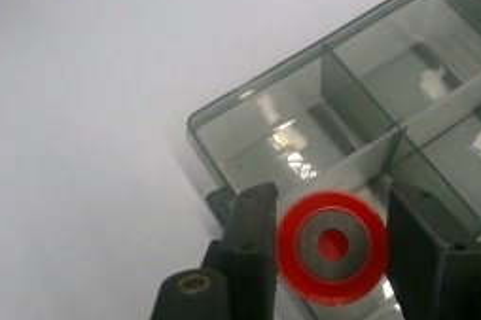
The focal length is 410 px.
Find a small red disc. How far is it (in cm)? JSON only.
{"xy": [332, 233], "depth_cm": 9.1}
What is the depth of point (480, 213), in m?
0.180
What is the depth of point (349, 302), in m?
0.087
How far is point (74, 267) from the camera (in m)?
0.181
